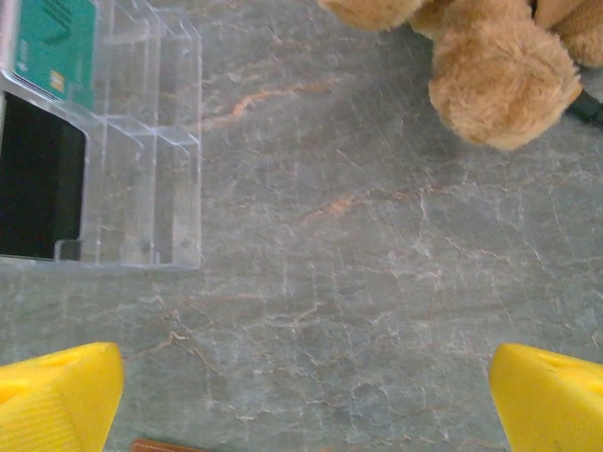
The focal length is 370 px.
If a gradient fades the image to black at its top edge, which of the black card seen at column 39, row 180 or the green card seen at column 55, row 42 would be dimmed more?
=> The green card
Someone directly in front of the camera, looking back at it, wants to face the holder seen at column 151, row 141. Should they turn left or right?
=> Right
Does the right half of the photo contain less or more of the black card seen at column 39, row 180 than the left half?
=> Less
Sweeping sideways from the photo's centre, which direction gets you to the edge without ever passing the green card seen at column 55, row 42, left or right?
=> Right
